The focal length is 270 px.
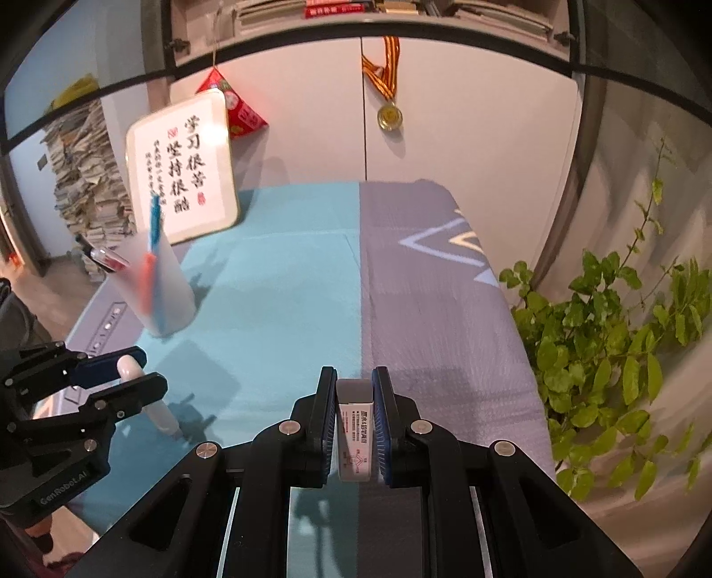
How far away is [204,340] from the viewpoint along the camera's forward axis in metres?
0.241

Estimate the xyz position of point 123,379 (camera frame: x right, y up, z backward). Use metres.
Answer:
(-0.134, -0.044, -0.113)

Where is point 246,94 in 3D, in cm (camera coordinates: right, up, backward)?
(-25.5, 49.8, -47.2)

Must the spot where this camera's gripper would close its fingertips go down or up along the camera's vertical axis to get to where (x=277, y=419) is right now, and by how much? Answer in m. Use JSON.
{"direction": "down", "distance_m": 0.050}

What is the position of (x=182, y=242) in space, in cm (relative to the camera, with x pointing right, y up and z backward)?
(-27.7, 10.0, -37.3)

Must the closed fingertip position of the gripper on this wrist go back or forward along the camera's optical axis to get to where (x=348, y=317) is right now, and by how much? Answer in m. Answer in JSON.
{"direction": "forward", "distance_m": 0.125}

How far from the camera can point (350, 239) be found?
13.53 inches

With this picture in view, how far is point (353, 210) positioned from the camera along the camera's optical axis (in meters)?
0.399

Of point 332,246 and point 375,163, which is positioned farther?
point 375,163

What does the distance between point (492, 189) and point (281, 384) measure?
662 mm

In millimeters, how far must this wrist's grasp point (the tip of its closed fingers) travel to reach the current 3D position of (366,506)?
95

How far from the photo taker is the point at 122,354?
0.126 m

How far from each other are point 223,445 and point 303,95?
0.657 metres

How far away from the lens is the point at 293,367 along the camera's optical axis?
0.219 metres

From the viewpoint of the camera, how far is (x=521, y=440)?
159 millimetres

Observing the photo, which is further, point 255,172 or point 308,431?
point 255,172

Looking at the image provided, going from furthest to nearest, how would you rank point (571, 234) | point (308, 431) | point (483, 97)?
point (571, 234)
point (483, 97)
point (308, 431)

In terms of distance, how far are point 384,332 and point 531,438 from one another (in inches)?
6.18

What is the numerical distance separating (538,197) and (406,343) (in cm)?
64.5

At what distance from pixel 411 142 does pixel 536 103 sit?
334 mm

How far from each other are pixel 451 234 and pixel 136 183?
0.505m

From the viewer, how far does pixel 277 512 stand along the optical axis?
4.6cm

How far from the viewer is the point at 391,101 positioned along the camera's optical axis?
1.533ft

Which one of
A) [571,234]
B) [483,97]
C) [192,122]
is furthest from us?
[571,234]

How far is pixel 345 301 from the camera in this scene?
26.9 centimetres

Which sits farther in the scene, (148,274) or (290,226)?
(290,226)

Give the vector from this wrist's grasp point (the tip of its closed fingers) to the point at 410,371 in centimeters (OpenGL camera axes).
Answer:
(4.4, -1.8, -8.3)
